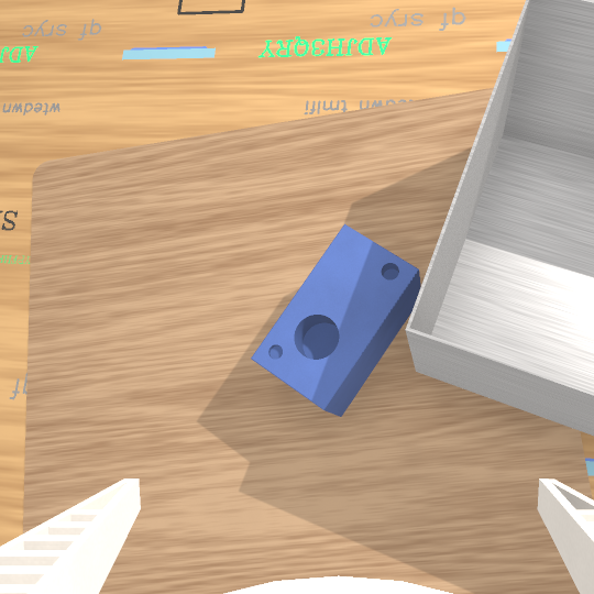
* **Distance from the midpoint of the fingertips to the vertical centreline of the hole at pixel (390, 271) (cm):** 12.2 cm
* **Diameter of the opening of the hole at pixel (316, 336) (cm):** 2.9 cm
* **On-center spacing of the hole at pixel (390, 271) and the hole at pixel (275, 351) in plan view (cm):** 8.9 cm
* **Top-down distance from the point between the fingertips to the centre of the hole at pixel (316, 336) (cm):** 9.4 cm
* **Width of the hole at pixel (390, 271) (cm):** 1.1 cm
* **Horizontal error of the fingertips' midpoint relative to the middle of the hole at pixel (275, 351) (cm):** 10.4 cm
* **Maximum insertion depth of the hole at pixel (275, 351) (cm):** 0.4 cm
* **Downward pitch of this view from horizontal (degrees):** 72 degrees
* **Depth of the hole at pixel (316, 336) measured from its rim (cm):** 2.8 cm
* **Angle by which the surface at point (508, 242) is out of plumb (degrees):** 90 degrees
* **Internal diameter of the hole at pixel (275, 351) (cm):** 0.9 cm
